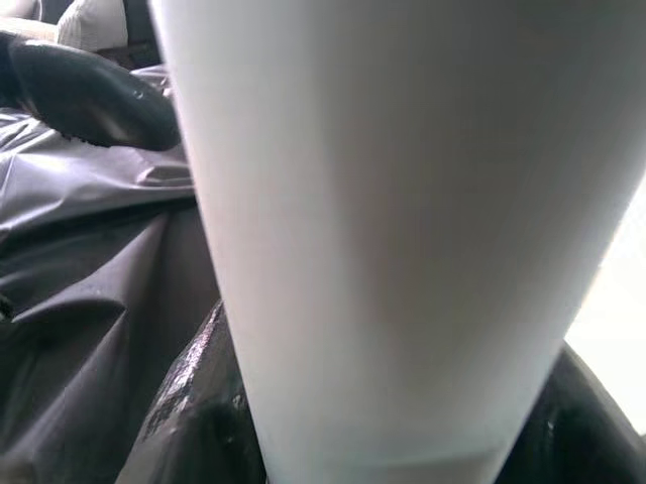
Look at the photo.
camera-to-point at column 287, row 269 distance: 5.5 cm
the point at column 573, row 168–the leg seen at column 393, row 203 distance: 2.1 cm
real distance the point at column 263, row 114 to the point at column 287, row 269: 2.0 cm
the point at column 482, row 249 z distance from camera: 5.0 cm
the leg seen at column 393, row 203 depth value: 4.8 cm
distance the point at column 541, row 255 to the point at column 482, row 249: 0.9 cm
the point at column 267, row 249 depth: 5.5 cm
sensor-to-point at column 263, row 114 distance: 4.7 cm
